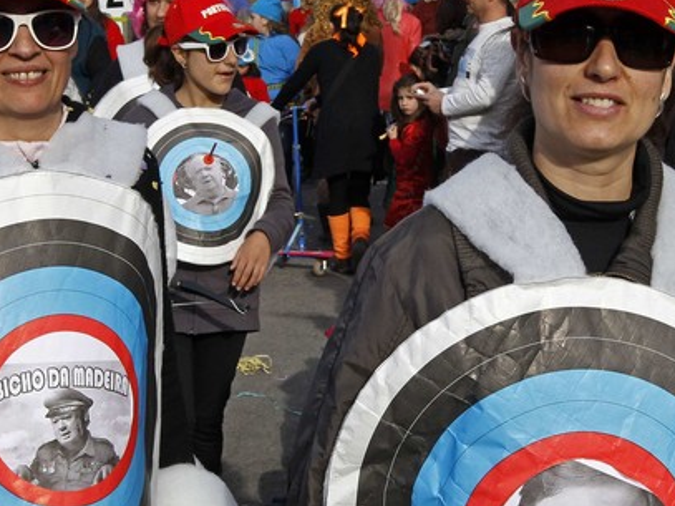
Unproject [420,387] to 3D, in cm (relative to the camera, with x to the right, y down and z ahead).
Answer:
(12, 19, 181)

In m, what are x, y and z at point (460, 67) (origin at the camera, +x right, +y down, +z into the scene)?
(0.73, -1.11, 7.64)

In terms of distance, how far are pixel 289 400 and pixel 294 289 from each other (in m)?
2.88

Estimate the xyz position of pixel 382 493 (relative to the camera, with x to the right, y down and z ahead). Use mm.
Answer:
(65, 347, 1836)

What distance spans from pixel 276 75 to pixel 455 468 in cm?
1105

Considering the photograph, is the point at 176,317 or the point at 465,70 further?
the point at 465,70

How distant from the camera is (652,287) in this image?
1.86 metres

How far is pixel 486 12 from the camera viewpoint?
730 cm

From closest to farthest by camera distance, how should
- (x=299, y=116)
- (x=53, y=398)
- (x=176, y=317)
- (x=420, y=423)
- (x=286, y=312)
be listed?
1. (x=420, y=423)
2. (x=53, y=398)
3. (x=176, y=317)
4. (x=286, y=312)
5. (x=299, y=116)

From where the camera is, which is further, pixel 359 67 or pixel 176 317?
pixel 359 67

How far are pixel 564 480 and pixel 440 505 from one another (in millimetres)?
178

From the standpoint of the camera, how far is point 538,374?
5.91 feet

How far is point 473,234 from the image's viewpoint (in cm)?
187

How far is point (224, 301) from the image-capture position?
384 cm

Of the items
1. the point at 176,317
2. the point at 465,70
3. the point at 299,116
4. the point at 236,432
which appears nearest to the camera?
the point at 176,317

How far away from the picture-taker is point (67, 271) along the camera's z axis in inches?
88.9

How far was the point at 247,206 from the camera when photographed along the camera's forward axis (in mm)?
4503

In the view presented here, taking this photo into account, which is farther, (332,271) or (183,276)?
(332,271)

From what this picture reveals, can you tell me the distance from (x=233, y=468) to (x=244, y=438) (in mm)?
398

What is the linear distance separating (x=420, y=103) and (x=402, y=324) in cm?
799

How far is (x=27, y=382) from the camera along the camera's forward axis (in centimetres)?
217

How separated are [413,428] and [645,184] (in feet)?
1.85

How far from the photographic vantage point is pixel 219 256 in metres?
4.40
